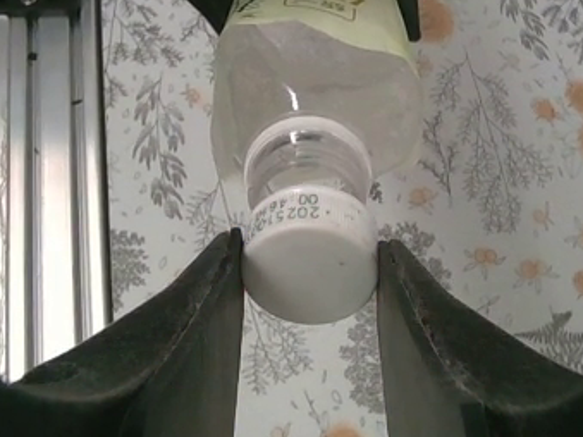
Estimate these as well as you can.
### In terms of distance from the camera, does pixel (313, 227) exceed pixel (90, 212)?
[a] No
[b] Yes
[a] No

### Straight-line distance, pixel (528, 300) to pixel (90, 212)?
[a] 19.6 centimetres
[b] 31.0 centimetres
[b] 31.0 centimetres

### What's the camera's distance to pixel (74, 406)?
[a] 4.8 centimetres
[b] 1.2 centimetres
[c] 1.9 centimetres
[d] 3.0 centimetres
[a] 4.8 centimetres

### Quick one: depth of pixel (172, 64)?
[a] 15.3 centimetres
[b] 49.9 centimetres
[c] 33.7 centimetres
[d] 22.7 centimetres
[b] 49.9 centimetres

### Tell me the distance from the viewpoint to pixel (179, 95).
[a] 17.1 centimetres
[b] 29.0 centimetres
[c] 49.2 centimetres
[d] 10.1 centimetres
[c] 49.2 centimetres

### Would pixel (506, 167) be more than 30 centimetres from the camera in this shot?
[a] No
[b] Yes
[b] Yes

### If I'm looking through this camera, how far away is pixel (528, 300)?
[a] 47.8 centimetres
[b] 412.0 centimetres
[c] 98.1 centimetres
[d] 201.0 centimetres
[a] 47.8 centimetres

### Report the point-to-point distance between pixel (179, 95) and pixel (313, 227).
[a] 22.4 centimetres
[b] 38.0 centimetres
[b] 38.0 centimetres

